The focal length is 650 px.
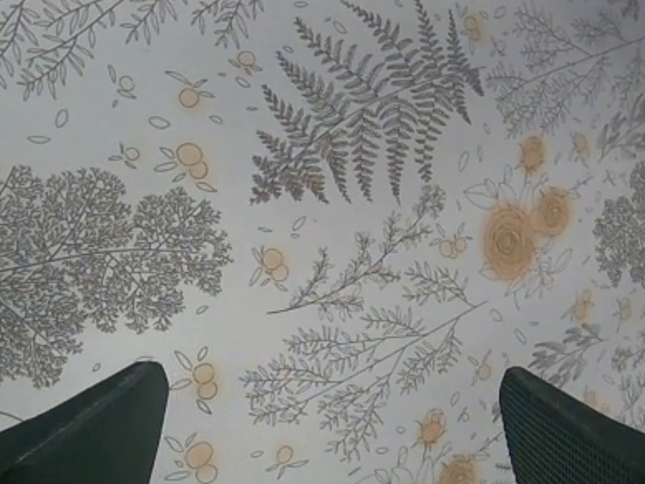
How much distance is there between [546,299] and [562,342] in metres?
0.03

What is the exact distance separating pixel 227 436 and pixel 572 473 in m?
0.21

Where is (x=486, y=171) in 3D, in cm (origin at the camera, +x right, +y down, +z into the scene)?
(9.3, -3.9, 37.3)

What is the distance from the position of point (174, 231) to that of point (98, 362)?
63 millimetres

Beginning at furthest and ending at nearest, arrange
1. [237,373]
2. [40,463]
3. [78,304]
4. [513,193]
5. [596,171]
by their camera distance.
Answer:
[596,171] → [513,193] → [237,373] → [78,304] → [40,463]

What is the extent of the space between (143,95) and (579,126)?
0.894ft

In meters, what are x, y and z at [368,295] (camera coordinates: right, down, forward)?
(0.024, 0.028, 0.330)

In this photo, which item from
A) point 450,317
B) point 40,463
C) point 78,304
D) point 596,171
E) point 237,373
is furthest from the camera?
point 596,171

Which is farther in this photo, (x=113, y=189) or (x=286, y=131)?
(x=286, y=131)

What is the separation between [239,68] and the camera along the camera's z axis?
299 mm

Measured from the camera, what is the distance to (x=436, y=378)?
352mm

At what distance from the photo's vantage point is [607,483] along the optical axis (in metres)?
0.09

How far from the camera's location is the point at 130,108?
27.4cm

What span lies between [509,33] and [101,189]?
249mm

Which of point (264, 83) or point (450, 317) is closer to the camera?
point (264, 83)

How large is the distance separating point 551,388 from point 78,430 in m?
0.09

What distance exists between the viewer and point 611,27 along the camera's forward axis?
0.43m

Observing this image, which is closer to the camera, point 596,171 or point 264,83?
point 264,83

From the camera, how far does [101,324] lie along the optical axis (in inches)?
10.42

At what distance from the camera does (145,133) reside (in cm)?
27.6

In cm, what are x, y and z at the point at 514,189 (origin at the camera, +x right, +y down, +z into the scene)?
(11.3, -3.0, 38.4)

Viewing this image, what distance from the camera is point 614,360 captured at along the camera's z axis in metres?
0.43

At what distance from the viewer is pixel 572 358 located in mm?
409
